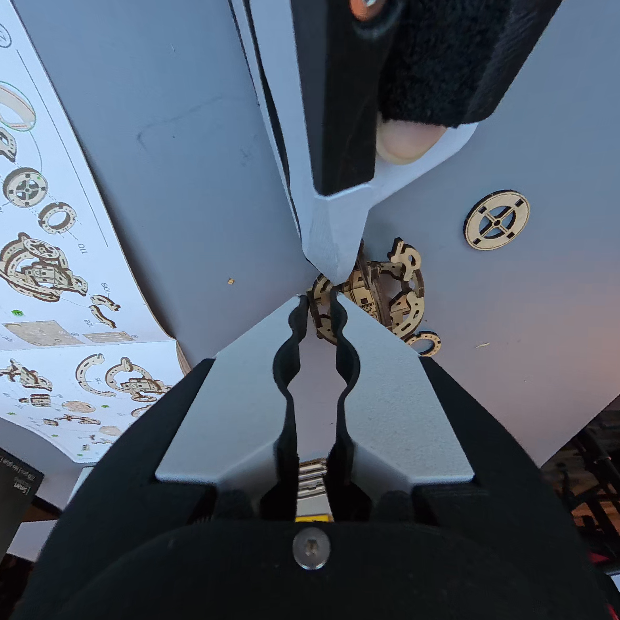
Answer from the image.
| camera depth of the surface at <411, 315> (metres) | 0.151 |
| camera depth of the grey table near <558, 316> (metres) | 0.200 |
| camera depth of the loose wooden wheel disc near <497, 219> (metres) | 0.153 |
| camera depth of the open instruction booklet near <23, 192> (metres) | 0.139 |
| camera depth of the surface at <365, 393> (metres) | 0.082 |
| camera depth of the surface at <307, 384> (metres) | 0.239 |
